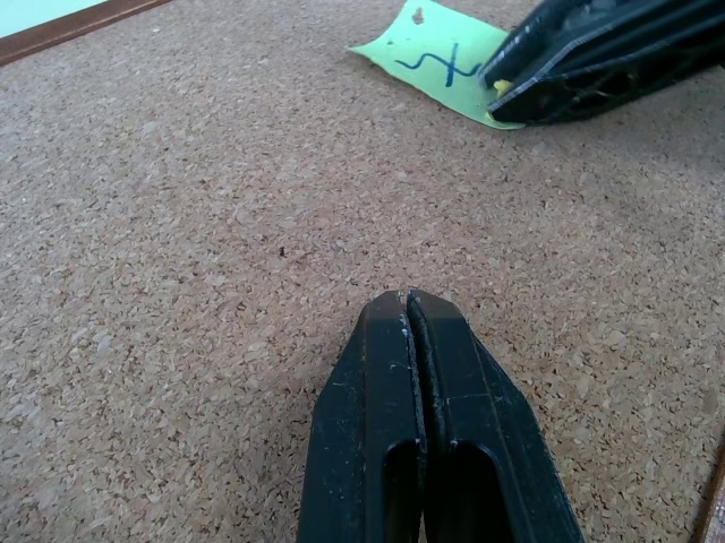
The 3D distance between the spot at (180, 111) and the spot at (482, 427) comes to 15.0 centimeters.
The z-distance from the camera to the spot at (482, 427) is 6.1 centimeters.
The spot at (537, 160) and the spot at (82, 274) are 13.7 centimeters apart.
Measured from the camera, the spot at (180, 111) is 15.9 centimeters away.
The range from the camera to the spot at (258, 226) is 12.6 centimeters.
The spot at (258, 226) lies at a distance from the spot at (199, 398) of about 5.0 centimeters.
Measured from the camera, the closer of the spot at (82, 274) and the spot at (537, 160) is the spot at (82, 274).
